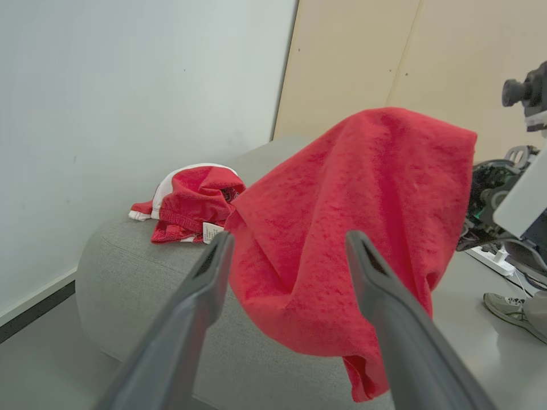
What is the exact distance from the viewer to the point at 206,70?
3.200 feet

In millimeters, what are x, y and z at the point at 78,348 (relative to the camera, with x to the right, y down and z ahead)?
(-431, 317, 595)

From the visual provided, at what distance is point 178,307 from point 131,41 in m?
0.790

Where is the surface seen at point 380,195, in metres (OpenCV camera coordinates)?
(0.072, -0.006, 0.184)

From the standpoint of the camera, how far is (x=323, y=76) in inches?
61.46

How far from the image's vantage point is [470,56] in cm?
132.1

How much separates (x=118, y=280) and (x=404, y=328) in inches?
18.08

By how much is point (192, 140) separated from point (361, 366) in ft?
3.202

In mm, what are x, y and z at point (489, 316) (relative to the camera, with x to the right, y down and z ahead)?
(787, 406, 941)

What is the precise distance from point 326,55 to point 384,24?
0.312 meters

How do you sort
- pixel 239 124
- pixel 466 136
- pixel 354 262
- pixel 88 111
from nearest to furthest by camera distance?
pixel 354 262 < pixel 466 136 < pixel 88 111 < pixel 239 124

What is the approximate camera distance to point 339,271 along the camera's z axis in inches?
7.05

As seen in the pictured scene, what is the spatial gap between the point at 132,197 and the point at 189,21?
54.1 centimetres

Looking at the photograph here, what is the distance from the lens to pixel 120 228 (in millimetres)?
466

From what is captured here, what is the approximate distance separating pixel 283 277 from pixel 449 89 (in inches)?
63.99

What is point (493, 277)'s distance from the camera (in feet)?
3.867

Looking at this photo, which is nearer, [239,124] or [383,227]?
[383,227]

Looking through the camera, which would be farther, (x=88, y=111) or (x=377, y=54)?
(x=377, y=54)

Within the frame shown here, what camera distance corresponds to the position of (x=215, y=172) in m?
0.434

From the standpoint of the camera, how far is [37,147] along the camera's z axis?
1.785 ft

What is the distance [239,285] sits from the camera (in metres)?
0.220

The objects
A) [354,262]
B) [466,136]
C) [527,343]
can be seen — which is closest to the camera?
[354,262]

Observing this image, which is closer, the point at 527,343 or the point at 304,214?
the point at 304,214
